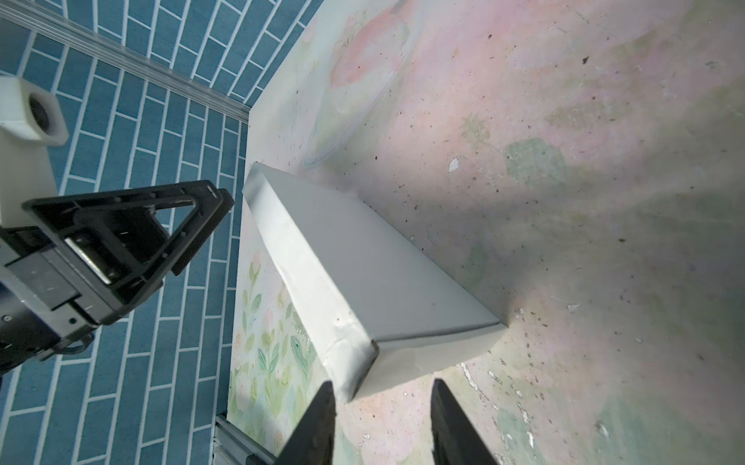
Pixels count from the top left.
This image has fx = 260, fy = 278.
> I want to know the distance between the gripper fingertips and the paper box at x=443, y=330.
0.055 m
